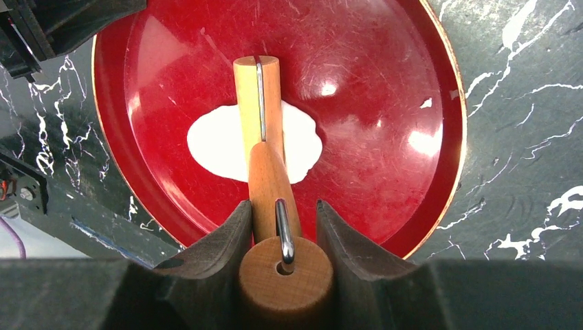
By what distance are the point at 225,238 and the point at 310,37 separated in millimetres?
163

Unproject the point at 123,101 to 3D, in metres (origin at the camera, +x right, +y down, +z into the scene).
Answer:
(-0.160, -0.063, 0.280)

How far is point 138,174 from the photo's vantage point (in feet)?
1.00

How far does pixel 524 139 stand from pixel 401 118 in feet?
0.26

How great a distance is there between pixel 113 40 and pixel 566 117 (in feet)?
1.08

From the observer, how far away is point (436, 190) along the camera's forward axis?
0.712 feet

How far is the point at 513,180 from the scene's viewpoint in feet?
0.68

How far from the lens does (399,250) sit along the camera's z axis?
0.24 meters

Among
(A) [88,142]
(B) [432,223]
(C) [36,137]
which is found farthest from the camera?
(C) [36,137]

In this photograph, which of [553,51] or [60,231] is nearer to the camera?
[553,51]

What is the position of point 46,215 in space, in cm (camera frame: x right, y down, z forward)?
(-36.0, 6.9, 43.1)

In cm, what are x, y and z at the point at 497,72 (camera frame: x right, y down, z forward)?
(12.7, -5.9, 18.3)

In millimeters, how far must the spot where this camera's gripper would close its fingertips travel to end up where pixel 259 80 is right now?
85

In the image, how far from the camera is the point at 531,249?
226 mm

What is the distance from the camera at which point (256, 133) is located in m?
0.21

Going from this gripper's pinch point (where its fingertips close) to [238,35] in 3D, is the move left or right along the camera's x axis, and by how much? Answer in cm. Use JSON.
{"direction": "left", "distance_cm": 3.2}

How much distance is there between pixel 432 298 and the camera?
0.125 ft

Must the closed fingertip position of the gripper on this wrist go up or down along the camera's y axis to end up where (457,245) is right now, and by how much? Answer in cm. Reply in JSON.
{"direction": "down", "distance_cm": 4.7}

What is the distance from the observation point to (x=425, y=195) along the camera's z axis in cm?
22.9

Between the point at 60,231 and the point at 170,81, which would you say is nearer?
the point at 170,81

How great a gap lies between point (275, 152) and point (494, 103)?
0.14 meters

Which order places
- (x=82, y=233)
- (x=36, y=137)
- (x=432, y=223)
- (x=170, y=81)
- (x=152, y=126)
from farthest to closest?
(x=82, y=233), (x=36, y=137), (x=152, y=126), (x=170, y=81), (x=432, y=223)

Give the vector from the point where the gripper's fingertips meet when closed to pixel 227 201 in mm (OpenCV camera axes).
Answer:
(-57, 16, 151)

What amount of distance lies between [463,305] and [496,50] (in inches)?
7.84

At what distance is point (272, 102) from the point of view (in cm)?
20.0

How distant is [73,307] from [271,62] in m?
0.18

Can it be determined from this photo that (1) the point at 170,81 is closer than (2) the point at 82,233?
Yes
